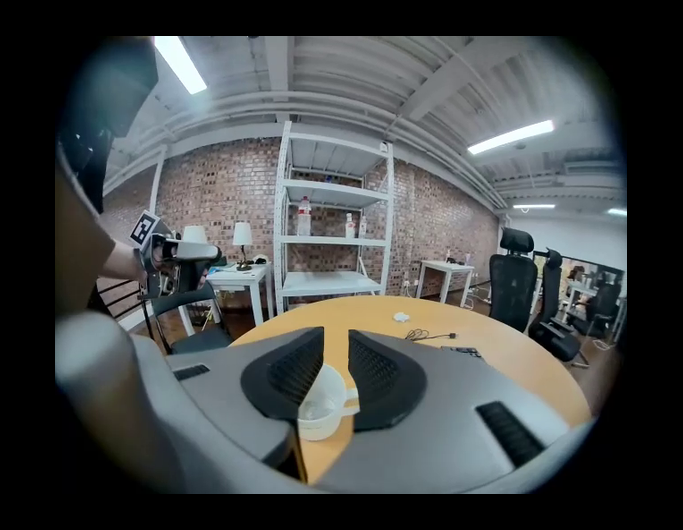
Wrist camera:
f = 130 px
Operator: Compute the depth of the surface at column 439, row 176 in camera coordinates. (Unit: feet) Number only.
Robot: 5.9
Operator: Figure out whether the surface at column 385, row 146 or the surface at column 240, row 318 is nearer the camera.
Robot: surface at column 385, row 146
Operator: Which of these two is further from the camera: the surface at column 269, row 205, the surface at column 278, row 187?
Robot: surface at column 269, row 205
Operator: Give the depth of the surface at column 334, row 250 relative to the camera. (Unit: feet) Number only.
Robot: 5.4
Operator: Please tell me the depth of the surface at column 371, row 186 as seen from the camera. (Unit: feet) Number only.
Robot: 5.2
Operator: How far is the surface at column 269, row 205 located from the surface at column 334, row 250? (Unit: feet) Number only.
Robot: 3.1
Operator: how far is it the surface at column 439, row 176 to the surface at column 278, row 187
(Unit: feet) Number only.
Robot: 8.4
